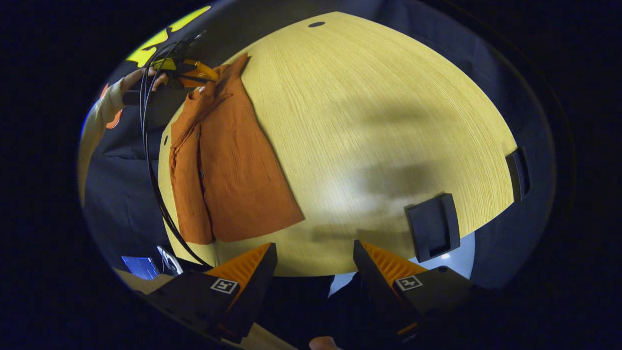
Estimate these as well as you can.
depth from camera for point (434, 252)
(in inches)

4.9 inches.

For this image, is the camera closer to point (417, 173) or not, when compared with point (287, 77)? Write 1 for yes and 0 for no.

1

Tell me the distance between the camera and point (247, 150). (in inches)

9.9 inches.

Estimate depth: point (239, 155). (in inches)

10.2 inches.

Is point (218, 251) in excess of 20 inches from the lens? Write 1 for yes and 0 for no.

0

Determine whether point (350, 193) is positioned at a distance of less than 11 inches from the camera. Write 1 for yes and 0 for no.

1

